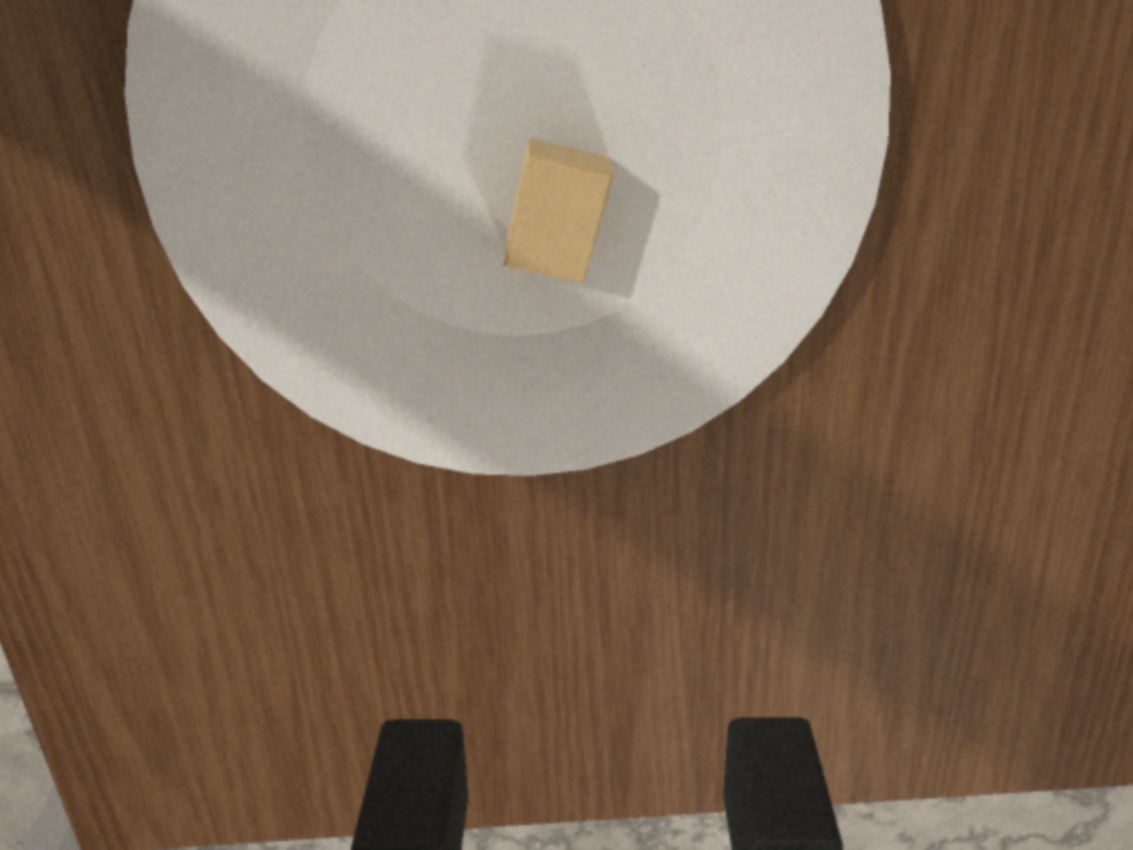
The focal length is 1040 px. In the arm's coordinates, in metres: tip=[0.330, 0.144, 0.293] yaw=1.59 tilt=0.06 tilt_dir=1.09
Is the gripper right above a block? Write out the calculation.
Block: pixel (558, 211)
Going straight down, the gripper lands at: (553, 235)
Gap right in the picture ≈ 0.001 m
Gap up in the picture ≈ 0.007 m
Picture right, in the arm's axes = (cos(yaw), sin(yaw)) = (cos(1.59), sin(1.59)) = (-0.019, 1.000)
Picture up, in the arm's axes = (-sin(yaw), cos(yaw)) = (-1.000, -0.019)
Move = gap right · picture right + gap up · picture up = 0.001 · (-0.019, 1.000) + 0.007 · (-1.000, -0.019) = (-0.007, 0.001) m
Target = tip + move = (0.330, 0.144) + (-0.007, 0.001) = (0.323, 0.145) m
Distance to move = √((-0.007)² + 0.001²) = 0.007 m
Lined up (within 0.02 m)? 0.007 < 0.02, so yes
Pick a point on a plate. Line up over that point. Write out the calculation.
Plate: pixel (408, 185)
Going straight down, the gripper lands at: (553, 235)
Gap right in the picture ≈ -0.045 m
Gap up in the picture ≈ 0.011 m
Picture right, in the arm's axes = (cos(yaw), sin(yaw)) = (cos(1.59), sin(1.59)) = (-0.019, 1.000)
Picture up, in the arm's axes = (-sin(yaw), cos(yaw)) = (-1.000, -0.019)
Move = gap right · picture right + gap up · picture up = -0.045 · (-0.019, 1.000) + 0.011 · (-1.000, -0.019) = (-0.010, -0.045) m
Target = tip + move = (0.330, 0.144) + (-0.010, -0.045) = (0.320, 0.099) m
Distance to move = √((-0.010)² + (-0.045)²) = 0.046 m
Already lined up (within 0.02 m)? 0.046 ≥ 0.02, so no
